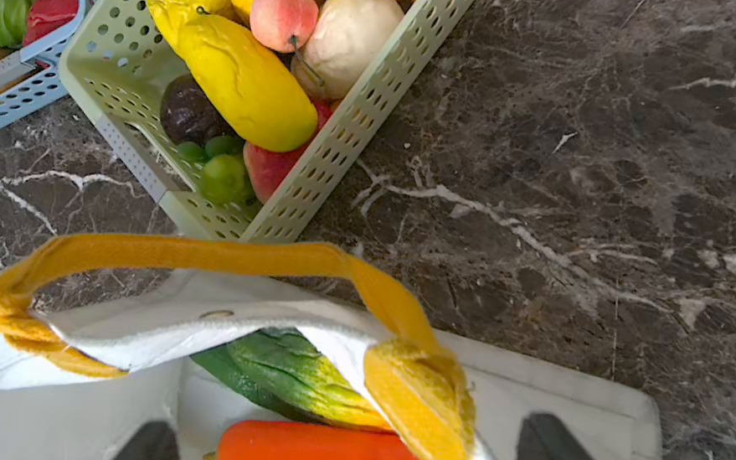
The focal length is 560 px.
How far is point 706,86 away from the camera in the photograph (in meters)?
0.330

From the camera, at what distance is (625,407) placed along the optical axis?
0.325 metres

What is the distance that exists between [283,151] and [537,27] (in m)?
0.185

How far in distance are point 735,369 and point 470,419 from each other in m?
0.237

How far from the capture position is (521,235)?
1.181 ft

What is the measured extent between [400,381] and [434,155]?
0.236 meters

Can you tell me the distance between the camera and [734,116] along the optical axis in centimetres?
32.5

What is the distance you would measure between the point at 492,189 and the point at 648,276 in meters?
0.099

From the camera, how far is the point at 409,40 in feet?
1.093

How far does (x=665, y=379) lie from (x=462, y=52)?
0.218m

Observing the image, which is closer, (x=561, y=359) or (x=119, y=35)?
(x=561, y=359)

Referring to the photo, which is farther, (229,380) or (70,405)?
(229,380)

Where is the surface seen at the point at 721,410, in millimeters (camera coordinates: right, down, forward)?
(186, 85, 323)

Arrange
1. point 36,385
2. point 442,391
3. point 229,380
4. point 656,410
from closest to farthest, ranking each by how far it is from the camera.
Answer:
1. point 442,391
2. point 36,385
3. point 656,410
4. point 229,380

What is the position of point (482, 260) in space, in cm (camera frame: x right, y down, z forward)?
(7.2, 1.5, 36.7)

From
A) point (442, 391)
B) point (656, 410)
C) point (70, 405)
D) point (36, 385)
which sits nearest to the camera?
point (442, 391)

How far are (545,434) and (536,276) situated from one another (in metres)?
0.274

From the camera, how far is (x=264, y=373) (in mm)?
344

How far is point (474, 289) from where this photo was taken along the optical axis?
0.368 metres

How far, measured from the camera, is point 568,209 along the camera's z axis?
35.2cm

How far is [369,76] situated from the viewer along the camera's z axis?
0.311 metres

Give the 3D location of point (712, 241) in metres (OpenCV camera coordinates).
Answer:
(0.192, 0.003, 0.327)

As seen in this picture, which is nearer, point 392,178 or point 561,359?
point 561,359
